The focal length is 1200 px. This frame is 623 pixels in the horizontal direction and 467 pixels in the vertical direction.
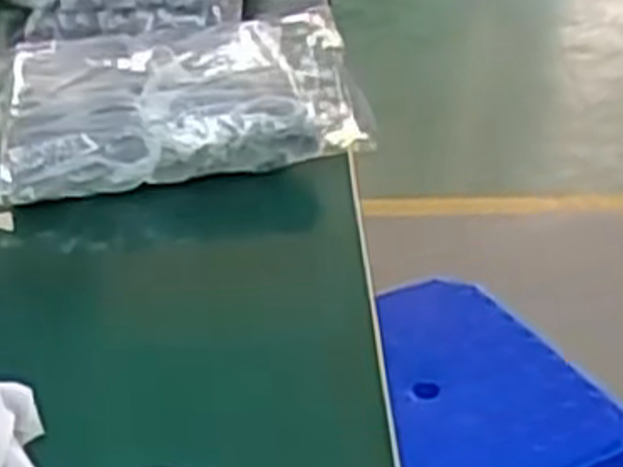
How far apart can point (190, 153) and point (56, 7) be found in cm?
27.5

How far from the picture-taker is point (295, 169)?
3.499 feet

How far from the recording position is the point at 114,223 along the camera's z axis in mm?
1037

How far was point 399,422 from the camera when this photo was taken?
42.57 inches

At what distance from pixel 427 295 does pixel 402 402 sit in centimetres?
18.5

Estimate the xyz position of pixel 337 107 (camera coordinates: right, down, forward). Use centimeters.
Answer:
(2.4, -12.1, 117.3)

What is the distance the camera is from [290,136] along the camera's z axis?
1.042 metres

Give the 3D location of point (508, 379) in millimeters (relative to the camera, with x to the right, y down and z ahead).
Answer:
(189, 142, 1180)

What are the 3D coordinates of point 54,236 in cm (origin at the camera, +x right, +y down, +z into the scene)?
(-22.4, 0.3, 102.9)

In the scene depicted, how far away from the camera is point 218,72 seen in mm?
1083

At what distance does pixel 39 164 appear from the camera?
3.225 feet

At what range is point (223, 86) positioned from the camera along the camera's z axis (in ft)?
3.502

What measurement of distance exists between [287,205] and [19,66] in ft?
0.892

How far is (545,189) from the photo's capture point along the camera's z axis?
257.2cm

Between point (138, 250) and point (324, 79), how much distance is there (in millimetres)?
283

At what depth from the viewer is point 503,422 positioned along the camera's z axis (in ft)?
3.657

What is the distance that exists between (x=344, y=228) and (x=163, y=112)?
0.702 ft

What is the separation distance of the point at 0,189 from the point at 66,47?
0.186 m
